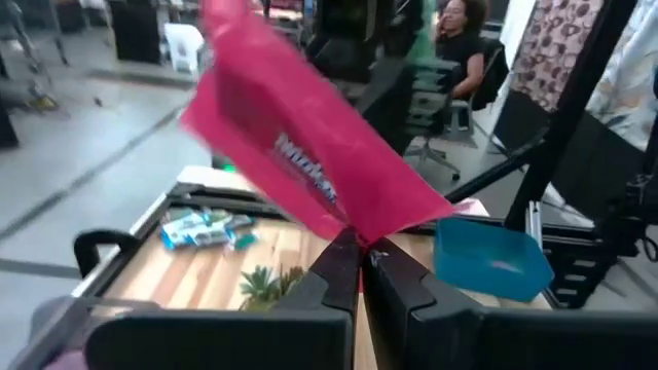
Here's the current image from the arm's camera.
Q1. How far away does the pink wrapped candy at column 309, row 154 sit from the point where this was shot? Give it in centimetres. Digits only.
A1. 10.1

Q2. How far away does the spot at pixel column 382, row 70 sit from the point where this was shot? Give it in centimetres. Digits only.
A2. 23.8

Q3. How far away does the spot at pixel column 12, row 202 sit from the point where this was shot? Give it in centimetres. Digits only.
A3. 202.2

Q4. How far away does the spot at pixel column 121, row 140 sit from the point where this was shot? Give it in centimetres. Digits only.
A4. 293.3

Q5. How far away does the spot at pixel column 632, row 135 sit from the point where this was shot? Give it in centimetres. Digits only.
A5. 210.2

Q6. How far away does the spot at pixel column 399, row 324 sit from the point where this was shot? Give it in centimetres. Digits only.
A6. 6.7

